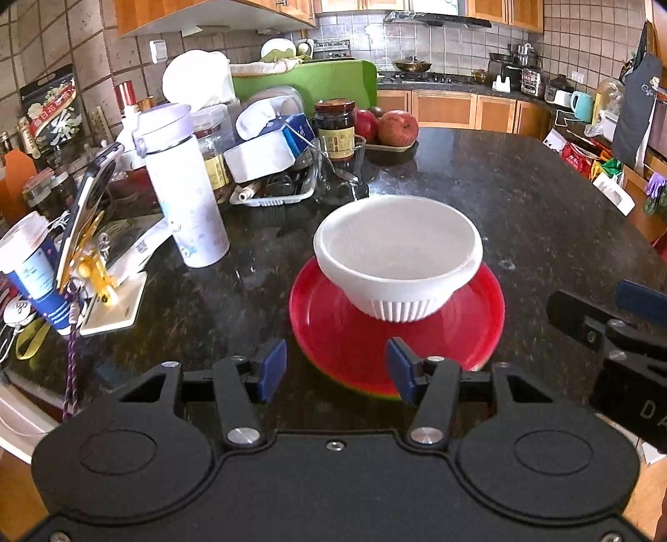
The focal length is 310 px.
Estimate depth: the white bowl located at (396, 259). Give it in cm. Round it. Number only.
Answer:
27
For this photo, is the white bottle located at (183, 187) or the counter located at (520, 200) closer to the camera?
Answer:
white bottle
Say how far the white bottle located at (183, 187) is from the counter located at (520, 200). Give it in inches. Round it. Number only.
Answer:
19
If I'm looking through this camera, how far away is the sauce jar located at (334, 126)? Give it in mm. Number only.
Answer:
443
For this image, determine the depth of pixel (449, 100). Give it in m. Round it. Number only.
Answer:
2.26
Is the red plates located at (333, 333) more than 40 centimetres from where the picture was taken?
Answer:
Nope.
